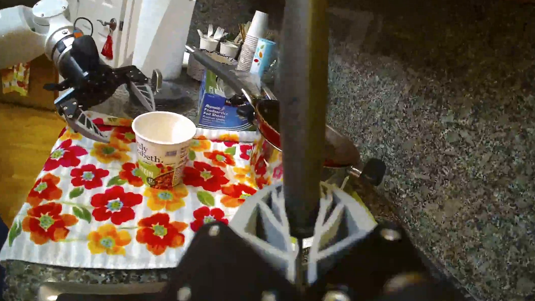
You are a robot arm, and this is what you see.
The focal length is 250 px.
<question>To tow the floral towel at <90, 212> further from the centre of the photo, which side of it should the rope be tied to, left or right?</question>
<answer>left</answer>
<question>Suppose the image is mirrored so that its top and bottom trade places. Is the paper cup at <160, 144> then on the right or left side?</question>
<answer>left</answer>
